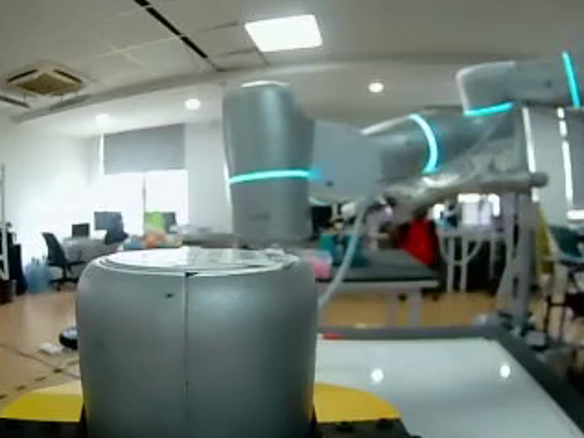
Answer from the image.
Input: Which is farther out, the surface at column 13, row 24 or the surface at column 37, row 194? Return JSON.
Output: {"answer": "surface at column 37, row 194"}
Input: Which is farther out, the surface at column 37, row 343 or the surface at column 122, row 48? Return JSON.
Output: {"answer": "surface at column 122, row 48"}
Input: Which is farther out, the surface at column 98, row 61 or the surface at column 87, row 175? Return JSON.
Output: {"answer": "surface at column 87, row 175"}
